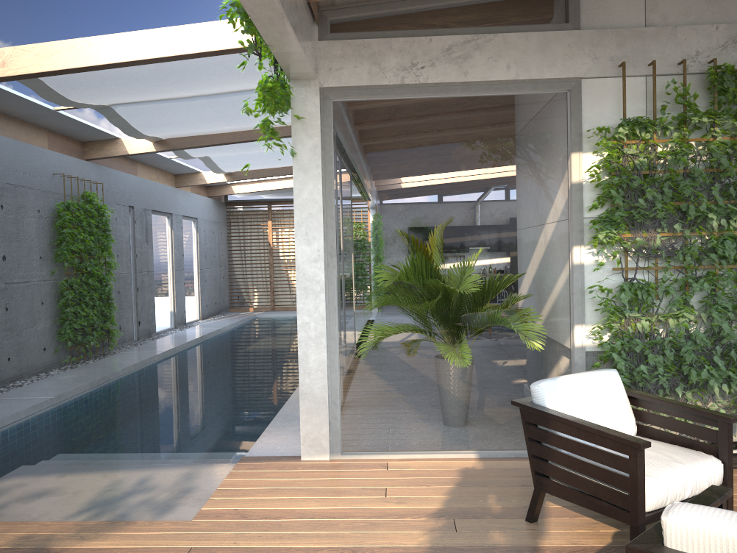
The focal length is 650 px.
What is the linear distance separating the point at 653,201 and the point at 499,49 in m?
1.48

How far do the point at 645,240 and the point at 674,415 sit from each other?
51.5 inches

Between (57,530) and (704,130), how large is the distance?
4774mm

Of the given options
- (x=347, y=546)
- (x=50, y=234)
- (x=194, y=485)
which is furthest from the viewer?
(x=50, y=234)

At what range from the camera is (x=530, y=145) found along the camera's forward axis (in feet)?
15.1

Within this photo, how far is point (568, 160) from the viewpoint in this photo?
458cm

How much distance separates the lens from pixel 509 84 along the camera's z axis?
4.54m

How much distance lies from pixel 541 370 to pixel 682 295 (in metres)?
1.07

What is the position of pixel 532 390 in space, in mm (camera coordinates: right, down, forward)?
(889, 619, 3529)

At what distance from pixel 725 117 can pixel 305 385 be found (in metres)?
3.35

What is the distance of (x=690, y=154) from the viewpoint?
4312 mm

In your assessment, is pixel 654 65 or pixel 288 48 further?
pixel 654 65

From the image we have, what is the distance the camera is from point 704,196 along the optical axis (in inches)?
171

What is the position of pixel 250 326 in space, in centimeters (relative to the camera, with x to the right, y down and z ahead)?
(-268, 114, 1480)

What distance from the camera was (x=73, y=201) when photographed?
31.9 feet

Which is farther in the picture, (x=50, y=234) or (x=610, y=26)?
(x=50, y=234)

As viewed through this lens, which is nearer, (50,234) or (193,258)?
(50,234)

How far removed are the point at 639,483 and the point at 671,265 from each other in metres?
1.86

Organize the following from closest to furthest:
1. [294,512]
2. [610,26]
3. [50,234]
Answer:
[294,512]
[610,26]
[50,234]

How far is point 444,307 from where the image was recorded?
4658 mm

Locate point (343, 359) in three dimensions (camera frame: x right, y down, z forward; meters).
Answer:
(-0.18, 0.60, 4.70)

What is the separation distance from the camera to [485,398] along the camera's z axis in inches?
184

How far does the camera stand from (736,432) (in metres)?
4.64
